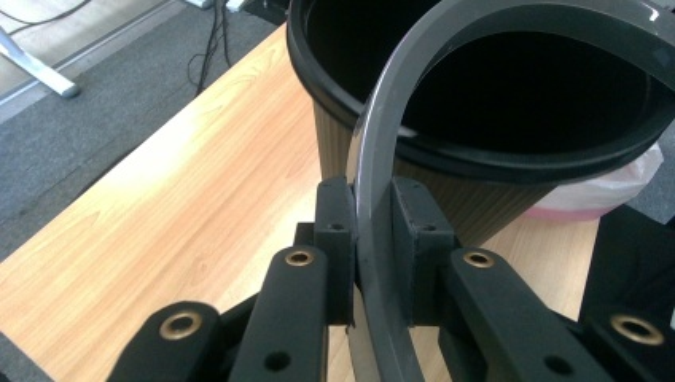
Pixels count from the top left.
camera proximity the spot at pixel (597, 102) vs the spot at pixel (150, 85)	The spot at pixel (597, 102)
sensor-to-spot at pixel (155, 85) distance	143cm
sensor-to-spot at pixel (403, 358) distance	8cm
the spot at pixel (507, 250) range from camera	43cm
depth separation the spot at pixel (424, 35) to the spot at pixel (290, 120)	41cm
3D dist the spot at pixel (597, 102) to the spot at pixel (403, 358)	25cm
